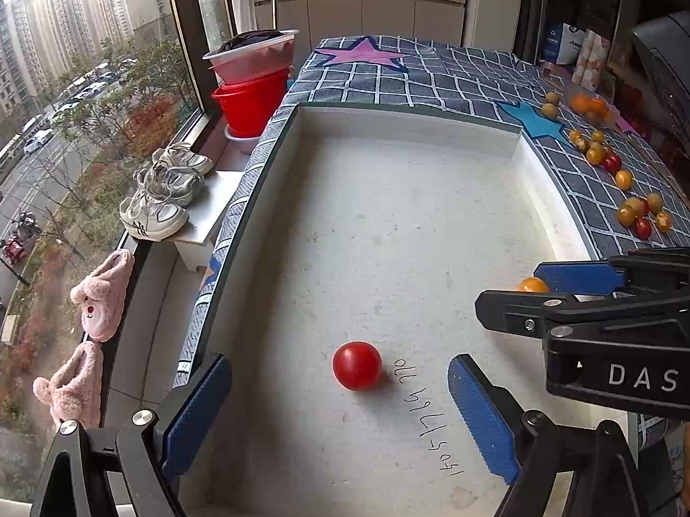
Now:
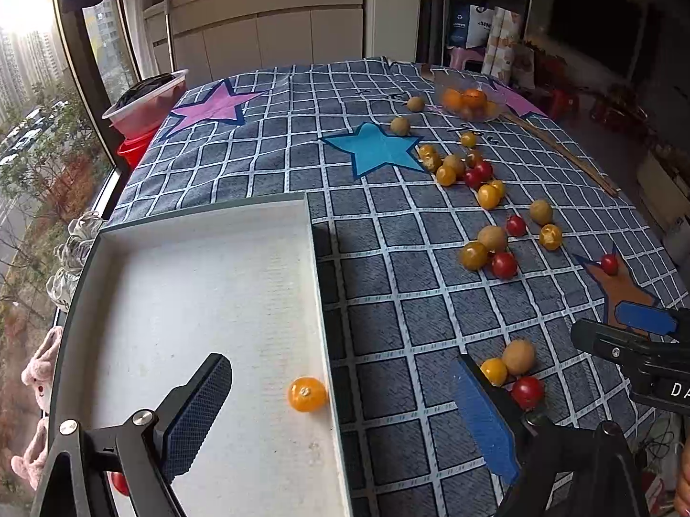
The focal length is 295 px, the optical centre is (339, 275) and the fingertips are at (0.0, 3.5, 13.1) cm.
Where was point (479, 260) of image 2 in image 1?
[629, 219]
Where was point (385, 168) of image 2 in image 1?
[549, 138]
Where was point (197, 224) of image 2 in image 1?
[416, 126]
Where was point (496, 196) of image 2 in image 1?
[629, 181]
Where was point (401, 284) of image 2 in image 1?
[588, 220]
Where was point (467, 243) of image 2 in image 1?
[619, 207]
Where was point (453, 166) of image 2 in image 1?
[599, 151]
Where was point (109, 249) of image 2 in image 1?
[301, 128]
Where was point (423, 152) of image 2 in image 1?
[573, 135]
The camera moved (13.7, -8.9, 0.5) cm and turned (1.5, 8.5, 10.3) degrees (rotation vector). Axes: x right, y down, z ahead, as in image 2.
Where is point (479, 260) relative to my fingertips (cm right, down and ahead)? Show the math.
Match in image 1: (629, 219)
Lens distortion: too large to triangulate
Depth ≈ 21.9 cm
Right of the camera ≈ 11.3 cm
Down from the camera ≈ -1.2 cm
Offset = (right, down, depth) - fingertips = (11.3, -1.2, 21.9) - (0.0, 3.5, 13.1) = (11.3, -4.7, 8.8) cm
Between the fingers? no
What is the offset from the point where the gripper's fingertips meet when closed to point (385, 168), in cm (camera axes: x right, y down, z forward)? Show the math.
Match in image 1: (549, 138)
Lens distortion: too large to triangulate
Depth ≈ 30.6 cm
Right of the camera ≈ 5.1 cm
Down from the camera ≈ -11.7 cm
Offset = (right, down, depth) - fingertips = (5.1, -11.7, 30.6) - (0.0, 3.5, 13.1) = (5.1, -15.2, 17.5) cm
Between the fingers? no
